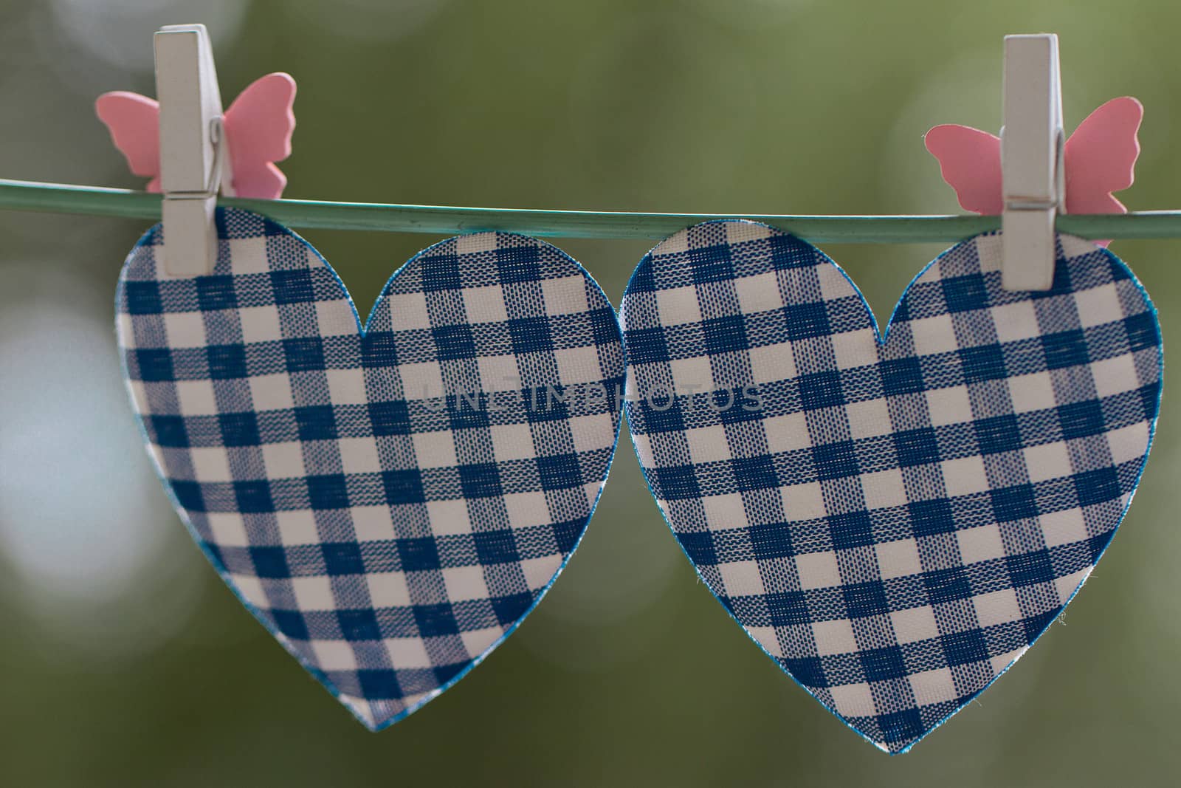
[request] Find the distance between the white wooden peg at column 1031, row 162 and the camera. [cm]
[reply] 20.8
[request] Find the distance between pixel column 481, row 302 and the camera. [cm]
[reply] 22.4
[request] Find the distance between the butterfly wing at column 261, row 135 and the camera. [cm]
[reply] 22.9
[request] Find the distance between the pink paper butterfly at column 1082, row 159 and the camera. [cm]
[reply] 21.4
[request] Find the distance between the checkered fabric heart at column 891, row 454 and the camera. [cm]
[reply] 22.1
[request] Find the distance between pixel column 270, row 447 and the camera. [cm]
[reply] 23.1
